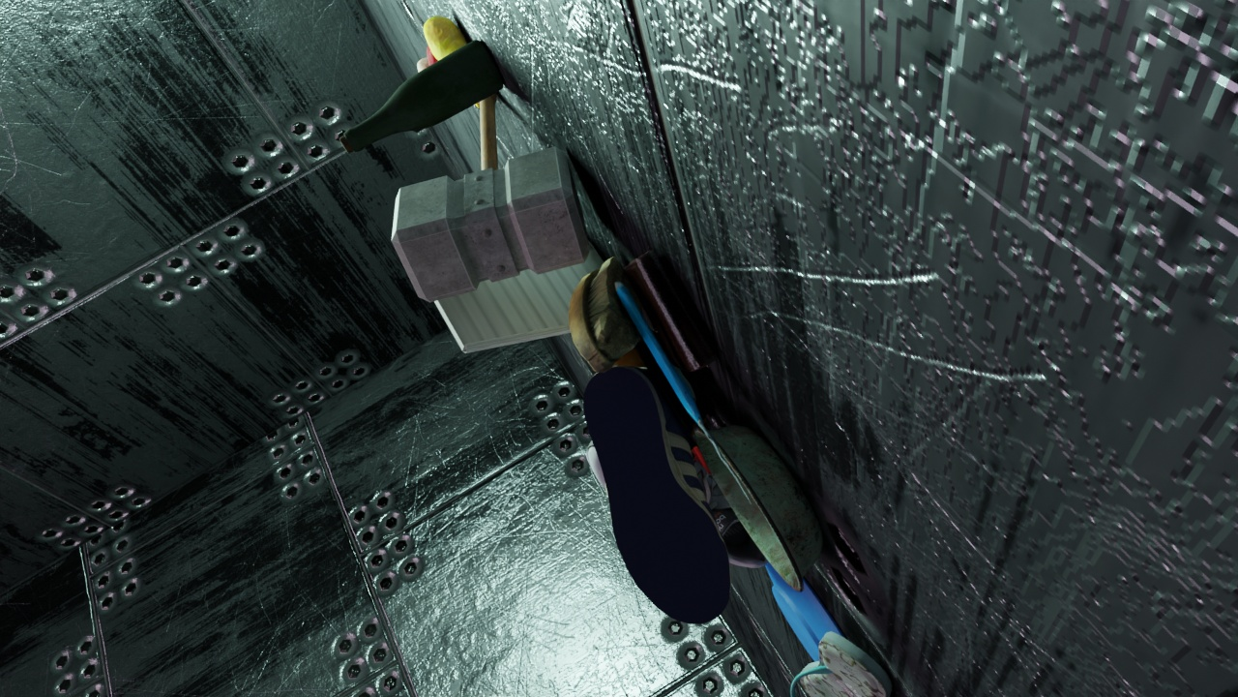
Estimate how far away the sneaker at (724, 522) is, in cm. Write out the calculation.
Edges: (586, 454), (767, 563)
Physical span across the view ≈ 22.6 cm
Span in pixels = √((767 − 586)² + (563 − 454)²) = 211 px
Focal length ≈ 890 px
Distance from the camera = focal length × physical span / span in pixels = 890 × 22.6 / 211 = 95.3 cm
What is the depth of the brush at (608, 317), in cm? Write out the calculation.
Edges: (610, 257), (638, 367)
Physical span across the view ≈ 9.9 cm
Span in pixels = √((638 − 610)² + (367 − 257)²) = 114 px
Distance from the camera = focal length × physical span / span in pixels = 890 × 9.9 / 114 = 77.3 cm
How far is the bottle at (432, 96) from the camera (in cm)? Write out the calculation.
Edges: (345, 149), (497, 61)
Physical span across the view ≈ 17.9 cm
Span in pixels = √((497 − 345)² + (149 − 61)²) = 176 px
Distance from the camera = focal length × physical span / span in pixels = 890 × 17.9 / 176 = 90.5 cm
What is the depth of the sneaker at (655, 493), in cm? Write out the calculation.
Edges: (619, 366), (695, 623)
Physical span across the view ≈ 24.5 cm
Span in pixels = √((695 − 619)² + (623 − 366)²) = 268 px
Distance from the camera = focal length × physical span / span in pixels = 890 × 24.5 / 268 = 81.4 cm
